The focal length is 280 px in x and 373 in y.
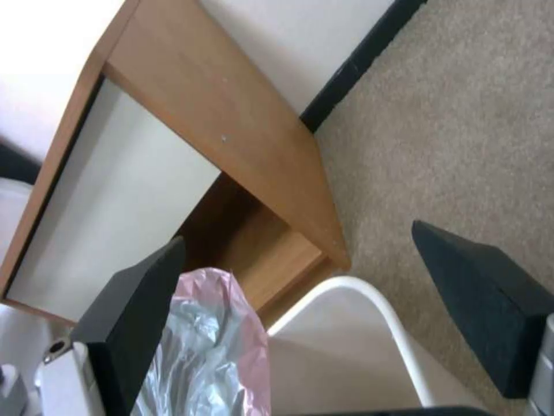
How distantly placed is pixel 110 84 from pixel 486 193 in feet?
1.56

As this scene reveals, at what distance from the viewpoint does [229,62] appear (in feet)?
1.67

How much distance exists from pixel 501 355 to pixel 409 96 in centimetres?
53.3

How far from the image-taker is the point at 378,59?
0.63m

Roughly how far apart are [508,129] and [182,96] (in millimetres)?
445

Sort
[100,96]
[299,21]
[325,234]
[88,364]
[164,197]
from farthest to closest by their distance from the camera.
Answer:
[299,21]
[325,234]
[164,197]
[100,96]
[88,364]

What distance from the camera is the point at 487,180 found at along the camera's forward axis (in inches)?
15.46

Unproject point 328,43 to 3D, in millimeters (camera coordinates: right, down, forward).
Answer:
(105, -264, 612)

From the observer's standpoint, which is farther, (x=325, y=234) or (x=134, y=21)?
(x=325, y=234)

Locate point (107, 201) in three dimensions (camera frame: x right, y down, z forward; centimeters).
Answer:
(-21.6, -0.2, 35.0)

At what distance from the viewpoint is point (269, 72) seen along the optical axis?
628 millimetres

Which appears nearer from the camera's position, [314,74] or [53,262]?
[53,262]

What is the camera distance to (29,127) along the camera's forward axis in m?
0.61

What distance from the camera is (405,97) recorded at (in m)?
0.54

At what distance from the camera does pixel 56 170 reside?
0.983ft

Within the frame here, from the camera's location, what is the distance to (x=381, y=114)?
57.5 cm

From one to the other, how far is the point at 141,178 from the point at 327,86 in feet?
1.53

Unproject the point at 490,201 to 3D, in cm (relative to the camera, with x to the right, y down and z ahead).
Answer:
(28.8, -0.3, 38.2)

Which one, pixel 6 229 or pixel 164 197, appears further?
pixel 6 229

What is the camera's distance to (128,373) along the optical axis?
0.08 meters

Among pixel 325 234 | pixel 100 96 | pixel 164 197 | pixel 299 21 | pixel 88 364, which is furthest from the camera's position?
pixel 299 21

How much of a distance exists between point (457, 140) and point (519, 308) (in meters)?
0.44

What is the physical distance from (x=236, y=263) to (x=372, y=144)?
35.9 cm
